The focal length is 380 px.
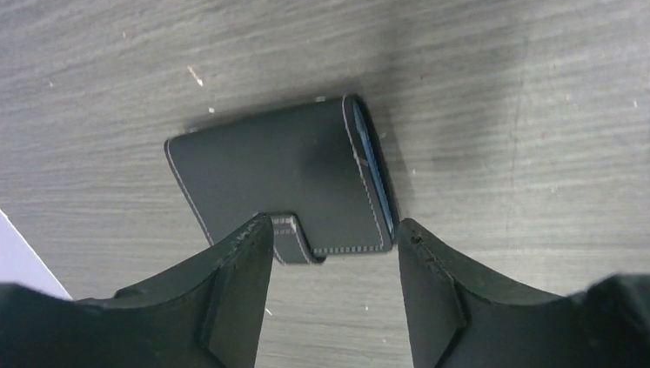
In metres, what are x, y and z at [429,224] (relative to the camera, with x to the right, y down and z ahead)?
(0.051, 0.020, 0.182)

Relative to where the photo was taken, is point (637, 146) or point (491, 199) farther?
point (491, 199)

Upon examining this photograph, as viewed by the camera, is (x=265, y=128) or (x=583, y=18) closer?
(x=583, y=18)

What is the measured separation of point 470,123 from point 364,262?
99mm

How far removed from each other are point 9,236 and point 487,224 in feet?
1.283

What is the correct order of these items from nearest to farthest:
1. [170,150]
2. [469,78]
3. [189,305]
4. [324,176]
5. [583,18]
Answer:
[189,305] → [583,18] → [469,78] → [324,176] → [170,150]

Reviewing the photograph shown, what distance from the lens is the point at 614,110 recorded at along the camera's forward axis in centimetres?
12.9

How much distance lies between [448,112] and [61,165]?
252mm

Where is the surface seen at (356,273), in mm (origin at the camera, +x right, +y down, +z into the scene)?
(18, 52, 218)

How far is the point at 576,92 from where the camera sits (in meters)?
0.130

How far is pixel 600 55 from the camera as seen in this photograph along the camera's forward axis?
0.121 meters

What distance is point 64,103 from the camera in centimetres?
22.3

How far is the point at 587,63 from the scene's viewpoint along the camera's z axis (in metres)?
0.124

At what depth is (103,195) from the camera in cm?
25.9

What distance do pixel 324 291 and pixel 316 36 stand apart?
0.152 meters

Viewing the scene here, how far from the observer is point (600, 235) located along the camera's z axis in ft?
0.509

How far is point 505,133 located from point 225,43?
12.5 centimetres

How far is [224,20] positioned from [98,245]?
223 millimetres

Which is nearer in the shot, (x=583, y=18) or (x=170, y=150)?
(x=583, y=18)

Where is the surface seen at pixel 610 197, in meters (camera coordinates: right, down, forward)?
(0.115, 0.006, 0.145)

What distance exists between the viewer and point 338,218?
6.67 inches

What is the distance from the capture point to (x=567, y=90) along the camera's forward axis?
13.1cm

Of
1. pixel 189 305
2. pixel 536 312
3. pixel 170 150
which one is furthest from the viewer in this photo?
pixel 170 150
